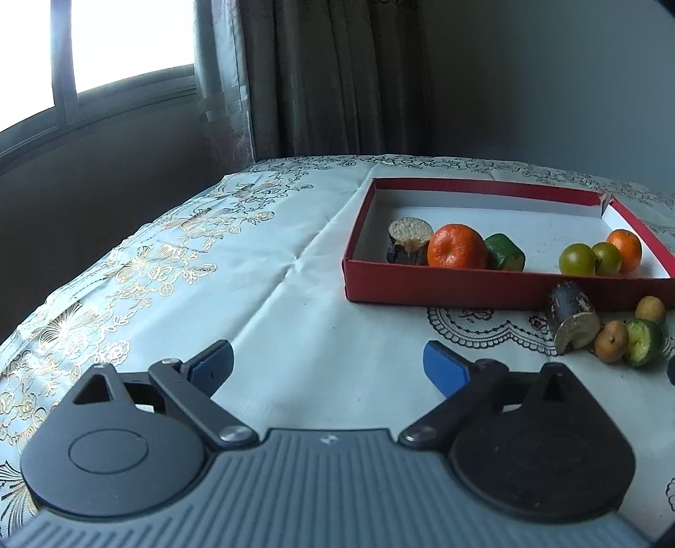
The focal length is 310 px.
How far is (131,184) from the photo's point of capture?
66.3cm

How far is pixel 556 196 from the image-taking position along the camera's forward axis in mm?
301

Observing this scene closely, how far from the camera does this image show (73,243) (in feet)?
1.947

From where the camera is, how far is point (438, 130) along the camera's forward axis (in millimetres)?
1164

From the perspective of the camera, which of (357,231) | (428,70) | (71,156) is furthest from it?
(428,70)

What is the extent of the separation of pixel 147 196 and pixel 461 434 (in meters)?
0.843

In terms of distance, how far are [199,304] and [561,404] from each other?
0.791 ft

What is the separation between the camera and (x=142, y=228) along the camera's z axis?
16.09 inches

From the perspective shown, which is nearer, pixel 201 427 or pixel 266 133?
pixel 201 427

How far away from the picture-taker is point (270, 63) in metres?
0.623

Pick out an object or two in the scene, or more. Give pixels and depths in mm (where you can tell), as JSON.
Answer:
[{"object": "red box", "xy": [464, 290], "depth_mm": 191}, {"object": "green chunk", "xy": [504, 252], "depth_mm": 199}, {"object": "brown fruit", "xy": [611, 342]}, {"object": "green fruit", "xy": [643, 347]}, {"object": "small orange", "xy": [625, 249]}, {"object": "dark cylinder", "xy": [571, 322], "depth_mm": 142}]

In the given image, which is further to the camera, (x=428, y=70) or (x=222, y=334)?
(x=428, y=70)

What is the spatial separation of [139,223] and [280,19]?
2.056 ft

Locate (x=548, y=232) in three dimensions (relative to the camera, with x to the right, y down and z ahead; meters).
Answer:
(0.233, -0.038, 0.274)

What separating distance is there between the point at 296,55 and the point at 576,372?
0.783m

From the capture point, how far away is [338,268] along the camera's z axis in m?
0.260

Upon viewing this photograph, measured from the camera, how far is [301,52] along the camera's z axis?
64.3 centimetres

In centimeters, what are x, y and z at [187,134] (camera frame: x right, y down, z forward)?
(-37.6, -35.4, 72.1)
